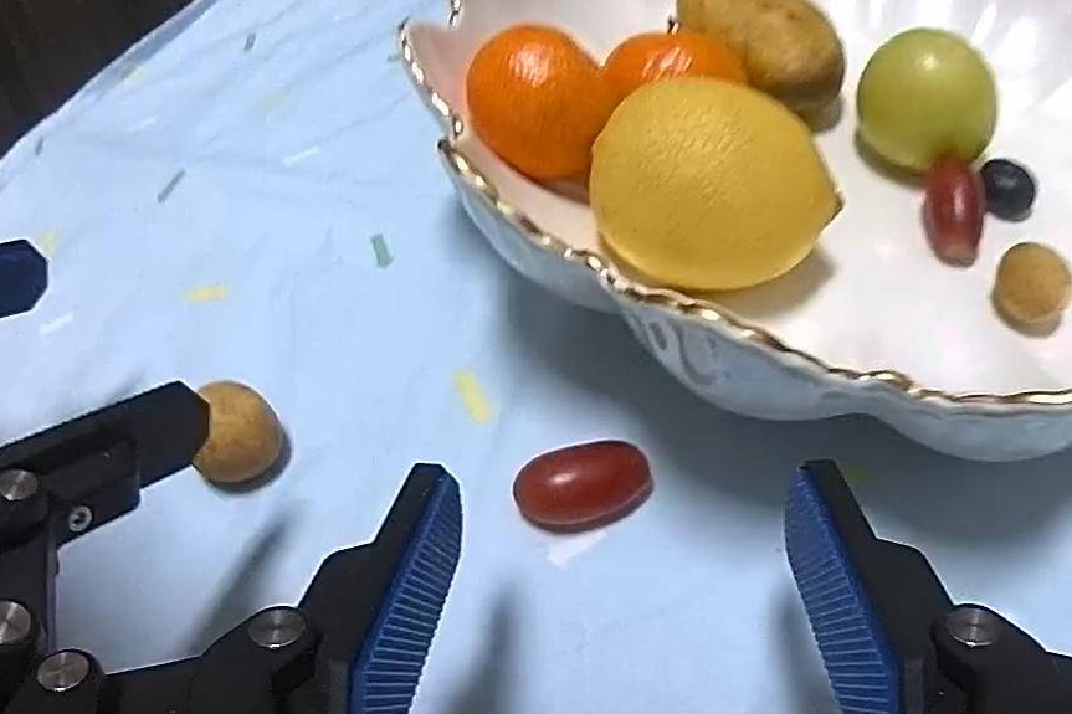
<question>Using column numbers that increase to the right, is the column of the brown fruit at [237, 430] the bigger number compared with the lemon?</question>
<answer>No</answer>
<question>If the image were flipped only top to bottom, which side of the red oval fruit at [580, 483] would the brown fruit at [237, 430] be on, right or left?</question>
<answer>Left</answer>
